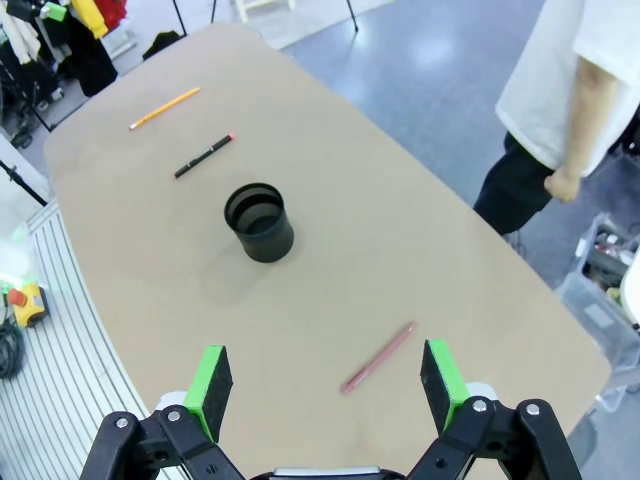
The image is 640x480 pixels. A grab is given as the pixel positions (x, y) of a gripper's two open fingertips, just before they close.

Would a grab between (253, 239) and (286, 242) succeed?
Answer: No

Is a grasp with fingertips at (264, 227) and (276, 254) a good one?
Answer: Yes

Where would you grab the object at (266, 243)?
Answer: [[235, 246], [295, 224]]

